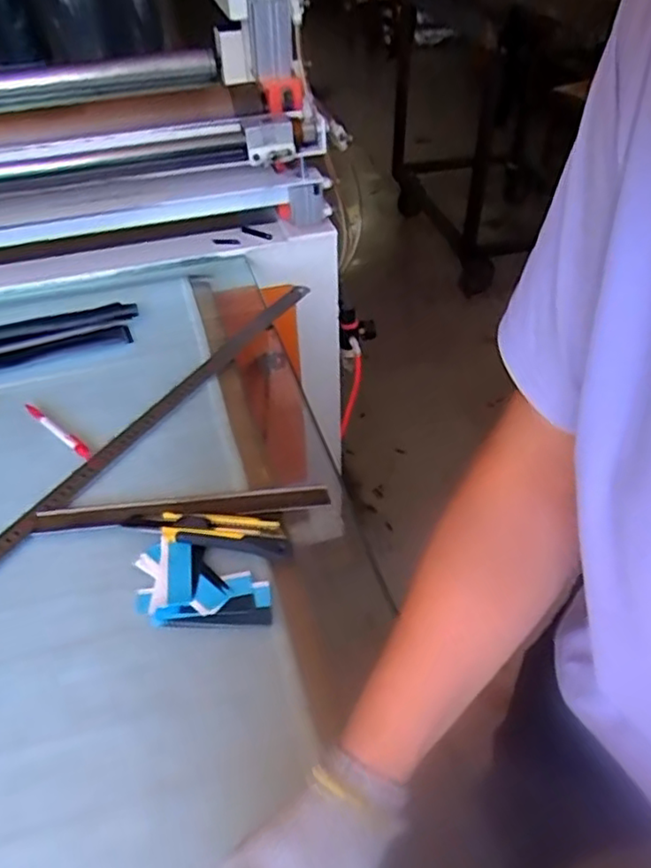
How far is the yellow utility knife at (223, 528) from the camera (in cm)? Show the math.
Edges: (163, 525), (284, 529)
Real span across the line of sight ~ 11.4 cm
Span in the image = sqrt((284 - 163)**2 + (529 - 525)**2) = 121 px
Focal length ~ 660 px
Distance from the camera = focal length * real span / span in the image = 660 * 11.4 / 121 = 62.2 cm
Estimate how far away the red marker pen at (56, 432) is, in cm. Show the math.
Edges: (25, 404), (91, 457)
Real span across the line of sight ~ 9.4 cm
Span in the image = sqrt((91 - 25)**2 + (457 - 404)**2) = 85 px
Distance from the camera = focal length * real span / span in the image = 660 * 9.4 / 85 = 73.0 cm
